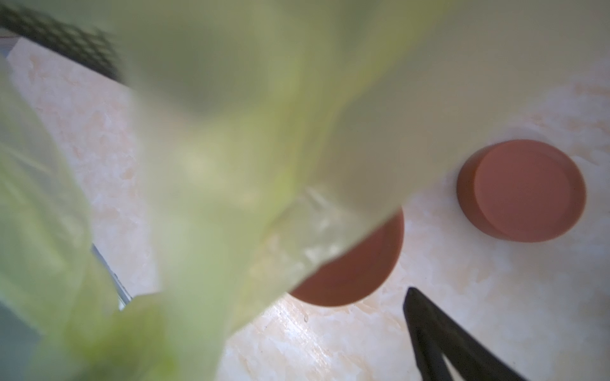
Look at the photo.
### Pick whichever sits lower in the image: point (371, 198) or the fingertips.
the fingertips

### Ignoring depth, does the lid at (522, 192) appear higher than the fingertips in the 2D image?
yes

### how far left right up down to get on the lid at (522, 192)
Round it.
right by 19 cm, up by 0 cm

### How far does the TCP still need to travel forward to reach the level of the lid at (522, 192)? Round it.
9 cm

